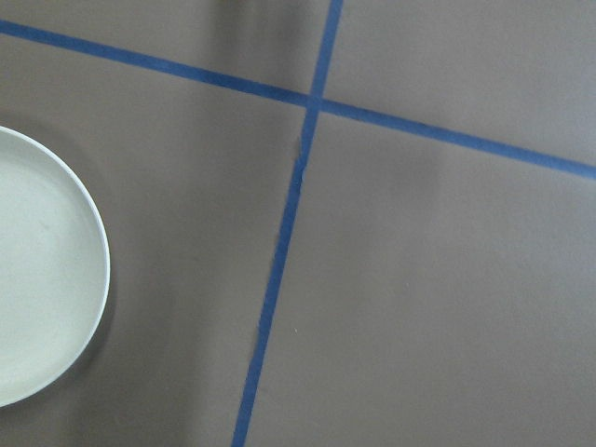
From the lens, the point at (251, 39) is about 33.2 cm away.
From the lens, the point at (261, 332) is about 33.5 cm away.
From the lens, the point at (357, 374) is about 33.9 cm away.
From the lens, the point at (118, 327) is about 33.0 cm away.
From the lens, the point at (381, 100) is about 33.8 cm away.
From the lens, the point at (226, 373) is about 33.3 cm away.
